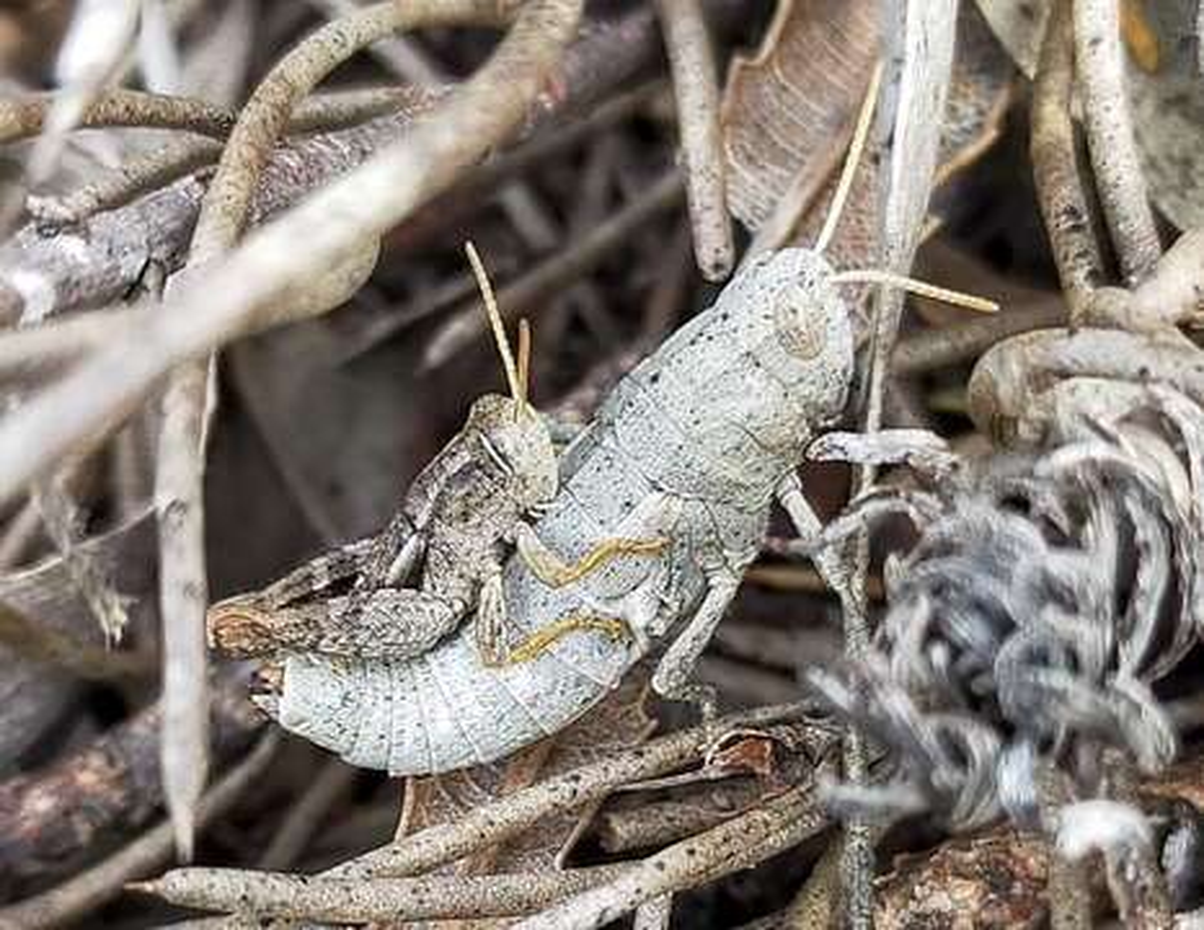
**Question:** Estimate, in the real 3D scene, the distance from the dry plant stem near (182,595) to the gray grasshopper near (616,541). Roughly is fine.
**Answer:** The distance is about 3 cm.

**Question:** how far is the thin branch near (551,799) from the spot at pixel (972,135) in real life
Roughly is fine.
**Answer:** Estimated: 4 cm.

**Question:** Which of the dry plant stem near (182,595) and the gray grasshopper near (616,541) is the camera farther from?
**Answer:** The gray grasshopper is further.

**Question:** Need to know the nearer one: the spot at pixel (174,445) or the spot at pixel (972,135).
**Answer:** The spot at pixel (174,445) is closer to the camera.

**Question:** Which is the more faraway one, the spot at pixel (1132,716) or the spot at pixel (1024,42)?
**Answer:** The spot at pixel (1024,42) is more distant.

**Question:** How far is the thin branch near (551,799) from where the picture was taken? Roughly is fine.
**Answer:** It's about 11 cm away.

